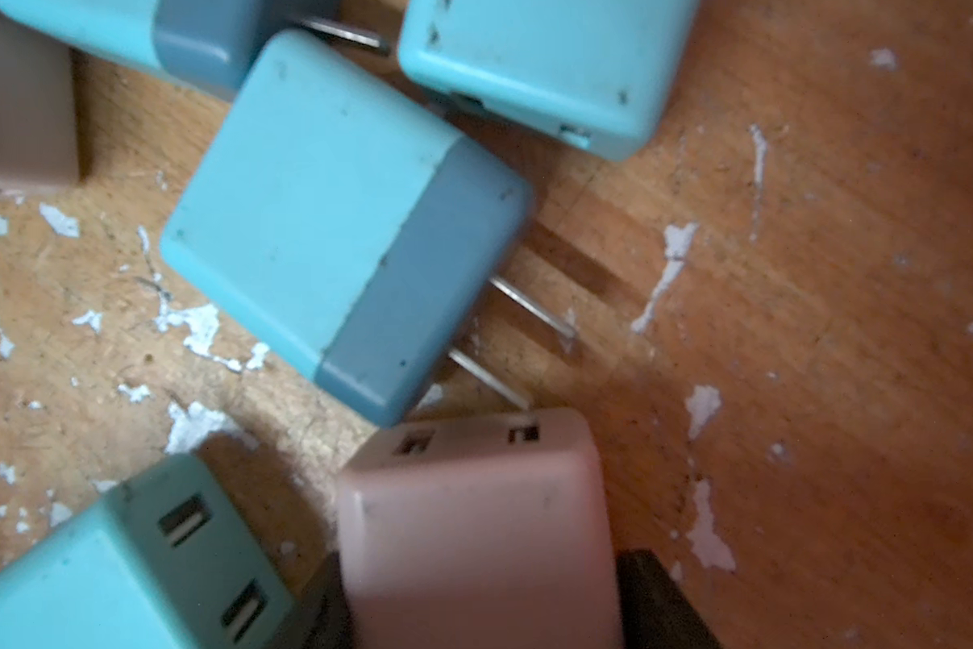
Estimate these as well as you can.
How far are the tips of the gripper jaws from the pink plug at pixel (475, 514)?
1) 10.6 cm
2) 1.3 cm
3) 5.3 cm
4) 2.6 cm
4
